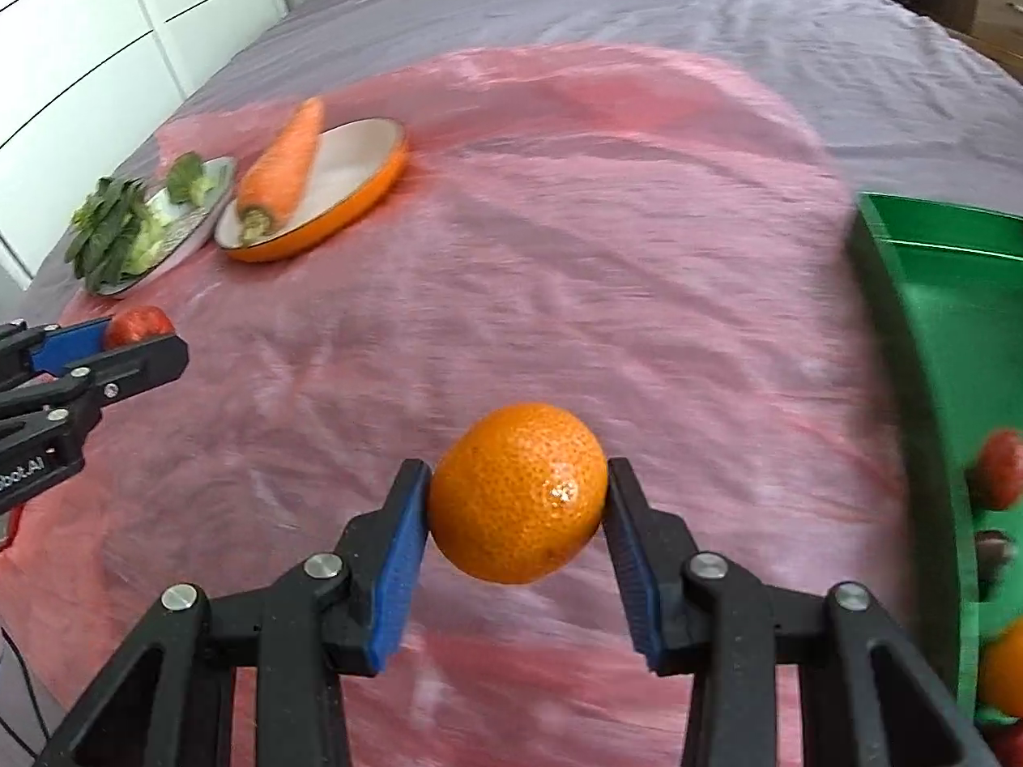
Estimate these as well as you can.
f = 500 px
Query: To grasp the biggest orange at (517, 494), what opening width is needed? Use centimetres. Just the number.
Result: 4.3
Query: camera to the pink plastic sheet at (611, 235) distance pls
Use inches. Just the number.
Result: 9.6
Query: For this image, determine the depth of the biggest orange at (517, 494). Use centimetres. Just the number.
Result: 9.9
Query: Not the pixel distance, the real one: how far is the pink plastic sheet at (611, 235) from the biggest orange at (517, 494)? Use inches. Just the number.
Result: 6.9
